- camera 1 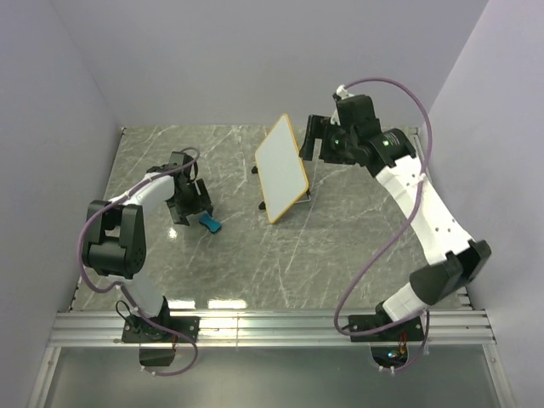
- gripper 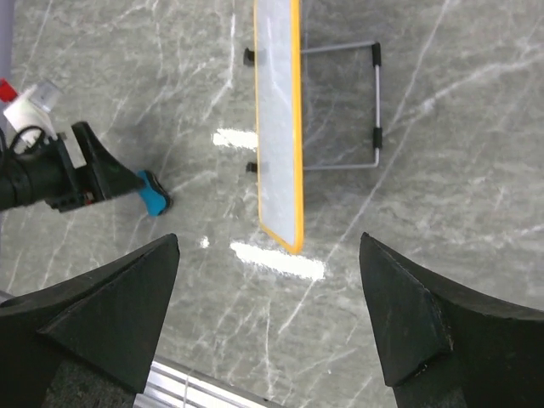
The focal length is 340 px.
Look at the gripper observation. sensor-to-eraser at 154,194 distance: 19.8 inches.
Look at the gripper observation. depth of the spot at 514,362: 2.1 inches.
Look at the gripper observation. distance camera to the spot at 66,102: 22.9 inches.
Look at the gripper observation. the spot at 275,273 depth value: 18.3 inches.
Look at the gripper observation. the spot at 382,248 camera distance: 4.8 inches.
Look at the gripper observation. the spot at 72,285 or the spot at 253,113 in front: The spot at 72,285.
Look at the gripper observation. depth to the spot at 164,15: 19.9 inches.
